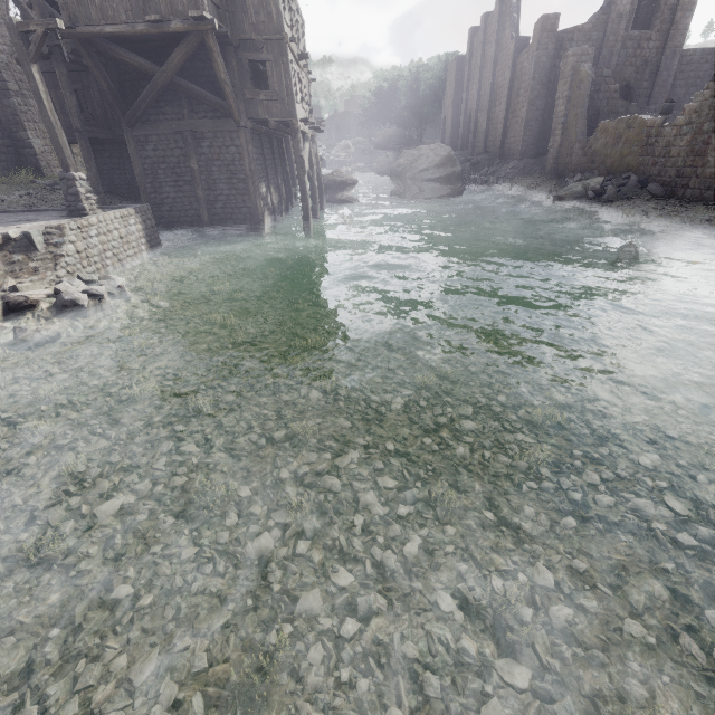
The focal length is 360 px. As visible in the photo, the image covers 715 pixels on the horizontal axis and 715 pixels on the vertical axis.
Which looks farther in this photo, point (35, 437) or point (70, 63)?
point (70, 63)

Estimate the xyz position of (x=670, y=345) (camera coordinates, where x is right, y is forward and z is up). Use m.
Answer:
(6.32, 7.21, 0.24)

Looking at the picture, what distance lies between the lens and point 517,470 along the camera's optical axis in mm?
4543

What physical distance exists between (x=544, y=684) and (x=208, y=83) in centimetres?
1977

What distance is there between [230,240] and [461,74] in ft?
160

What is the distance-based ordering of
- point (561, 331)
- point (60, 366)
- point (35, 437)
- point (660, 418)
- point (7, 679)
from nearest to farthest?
point (7, 679) → point (35, 437) → point (660, 418) → point (60, 366) → point (561, 331)

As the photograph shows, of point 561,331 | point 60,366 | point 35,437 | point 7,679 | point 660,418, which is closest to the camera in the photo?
point 7,679

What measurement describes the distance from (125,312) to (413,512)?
325 inches

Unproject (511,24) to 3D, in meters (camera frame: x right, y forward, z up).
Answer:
(13.39, 31.16, 29.06)

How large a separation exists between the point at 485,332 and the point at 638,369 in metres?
2.83

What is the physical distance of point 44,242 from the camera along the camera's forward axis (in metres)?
9.23

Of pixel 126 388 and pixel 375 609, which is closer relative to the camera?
pixel 375 609

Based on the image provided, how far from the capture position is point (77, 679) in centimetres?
273

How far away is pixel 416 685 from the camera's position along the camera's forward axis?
2719mm

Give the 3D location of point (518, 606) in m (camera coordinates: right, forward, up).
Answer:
(1.43, 3.16, -2.20)

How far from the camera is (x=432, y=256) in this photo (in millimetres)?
13828

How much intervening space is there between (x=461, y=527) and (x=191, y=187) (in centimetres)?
1816

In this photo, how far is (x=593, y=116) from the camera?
24.4 metres

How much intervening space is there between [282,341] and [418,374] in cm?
308

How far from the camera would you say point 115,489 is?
14.0ft

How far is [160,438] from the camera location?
5.04 metres

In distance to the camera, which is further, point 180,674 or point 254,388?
point 254,388

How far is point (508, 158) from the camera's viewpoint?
106 feet
